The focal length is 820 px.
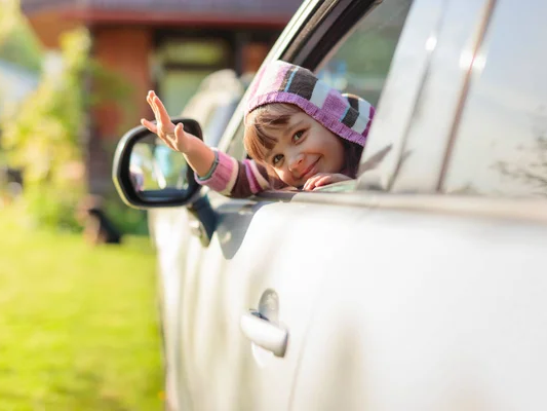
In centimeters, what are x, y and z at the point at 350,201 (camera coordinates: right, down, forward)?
(14, -1, 149)

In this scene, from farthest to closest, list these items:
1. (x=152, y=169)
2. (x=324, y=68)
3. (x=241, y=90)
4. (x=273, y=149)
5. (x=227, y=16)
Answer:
(x=227, y=16) → (x=241, y=90) → (x=152, y=169) → (x=324, y=68) → (x=273, y=149)

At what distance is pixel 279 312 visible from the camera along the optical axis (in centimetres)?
159

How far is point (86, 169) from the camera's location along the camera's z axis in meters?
13.8

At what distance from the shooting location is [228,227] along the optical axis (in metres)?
2.22

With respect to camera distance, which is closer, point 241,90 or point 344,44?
point 344,44

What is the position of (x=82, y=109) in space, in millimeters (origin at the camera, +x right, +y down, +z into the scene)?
(-2965, -1490, 12655)

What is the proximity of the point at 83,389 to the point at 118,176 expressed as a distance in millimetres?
2721

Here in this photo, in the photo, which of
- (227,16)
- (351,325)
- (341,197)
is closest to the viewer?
(351,325)

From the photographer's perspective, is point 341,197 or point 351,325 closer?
point 351,325

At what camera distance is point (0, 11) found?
164ft

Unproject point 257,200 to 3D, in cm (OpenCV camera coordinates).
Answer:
(-4, -1, 218)

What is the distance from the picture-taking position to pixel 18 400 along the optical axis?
4.73 metres

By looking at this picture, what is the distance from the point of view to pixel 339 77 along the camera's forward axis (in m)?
2.83

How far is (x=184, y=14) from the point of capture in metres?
14.3

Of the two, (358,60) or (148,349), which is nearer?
(358,60)

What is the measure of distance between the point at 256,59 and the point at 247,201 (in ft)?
44.6

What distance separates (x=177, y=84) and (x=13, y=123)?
3.12 metres

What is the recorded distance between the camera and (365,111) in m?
2.27

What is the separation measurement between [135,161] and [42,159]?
10.4 meters

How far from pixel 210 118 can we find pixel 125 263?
201 inches

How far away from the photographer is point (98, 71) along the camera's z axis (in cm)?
1312

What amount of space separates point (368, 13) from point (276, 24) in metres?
12.9
